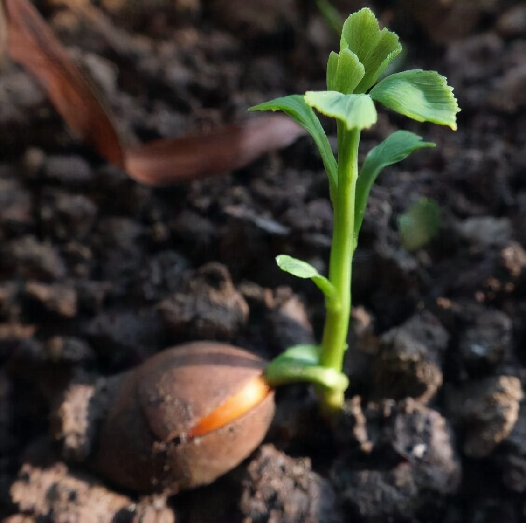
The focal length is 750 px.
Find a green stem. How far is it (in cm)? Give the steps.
Position in the image: (341, 260)
Edge pixels: (330, 409), (343, 123)
Size in the image = sqrt((343 - 330)^2 + (409 - 123)^2) = 286 px
Real size: about 3.1 cm
Distance from the camera = focal length * real size / size in the image = 750 * 3.1 / 286 = 8.1 cm
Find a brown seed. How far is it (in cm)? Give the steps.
Position in the image: (182, 417)
Edge pixels: (94, 468), (261, 373)
Size in the image = sqrt((261 - 94)^2 + (468 - 373)^2) = 192 px
Real size: about 2.2 cm
Distance from the camera = focal length * real size / size in the image = 750 * 2.2 / 192 = 8.6 cm
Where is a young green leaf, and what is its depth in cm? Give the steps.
Position in the image: (382, 161)
Edge pixels: (354, 234), (409, 131)
Size in the image = sqrt((409 - 354)^2 + (234 - 131)^2) = 117 px
Real size: about 1.3 cm
Distance from the camera = focal length * real size / size in the image = 750 * 1.3 / 117 = 8.3 cm
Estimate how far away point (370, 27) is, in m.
0.072
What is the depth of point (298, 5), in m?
0.142
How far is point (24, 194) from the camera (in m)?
0.113
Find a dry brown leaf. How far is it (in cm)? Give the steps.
Position in the image: (209, 150)
Edge pixels: (127, 171), (302, 130)
Size in the image = sqrt((302 - 127)^2 + (171 - 130)^2) = 180 px
Real size: about 2.7 cm
Distance from the camera = focal length * real size / size in the image = 750 * 2.7 / 180 = 11.3 cm
